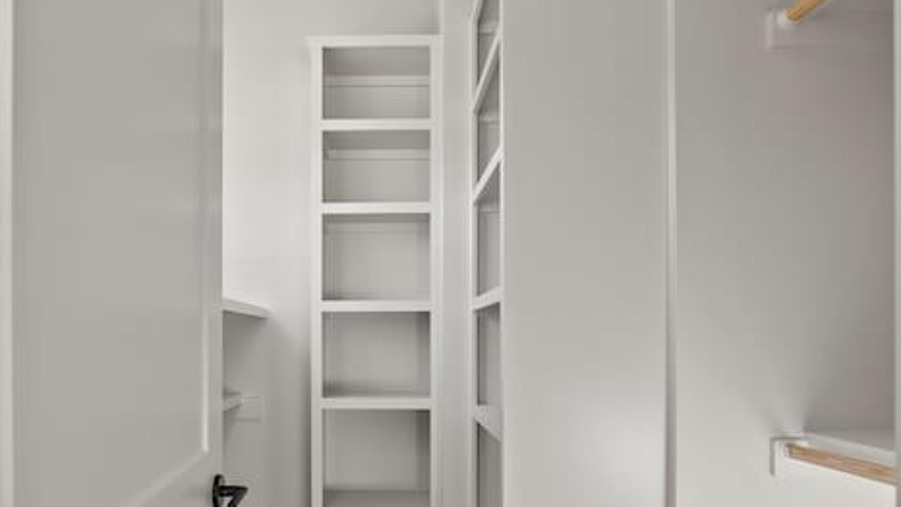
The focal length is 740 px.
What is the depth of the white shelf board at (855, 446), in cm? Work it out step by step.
Opposite edges: (802, 435), (896, 457)
Actual size ≈ 15.0 cm
Size in pixels = sqrt((896 - 802)^2 + (457 - 435)^2) = 97 px
Depth = focal length * actual size / size in pixels = 740 * 15.0 / 97 = 114.4 cm
